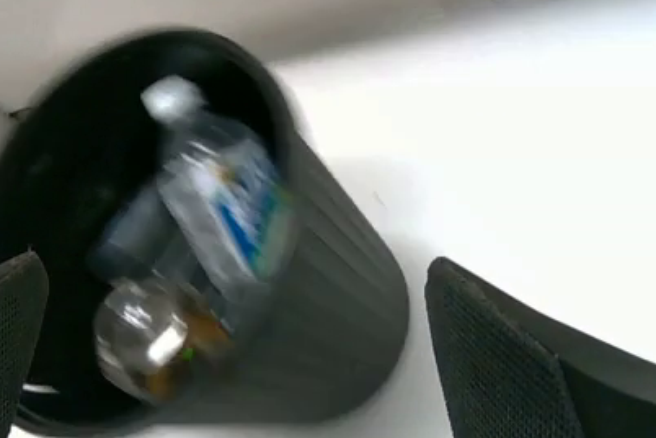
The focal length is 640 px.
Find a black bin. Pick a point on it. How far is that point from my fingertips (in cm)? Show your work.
Where the fingertips would meet: pixel (234, 272), depth: about 14.9 cm
Black bin: pixel (320, 347), depth: about 36.5 cm
Forward = object depth - fingertip depth = 36.5 - 14.9 = 21.6 cm
Right of the fingertips: about 4.0 cm
Down from the fingertips: about 6.7 cm
Total distance = sqrt(forward^2 + right^2 + down^2) = sqrt(21.6^2 + 4.0^2 + 6.7^2) = 23.0 cm
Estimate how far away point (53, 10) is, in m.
0.687
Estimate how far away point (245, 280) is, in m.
0.378
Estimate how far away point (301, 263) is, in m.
0.309
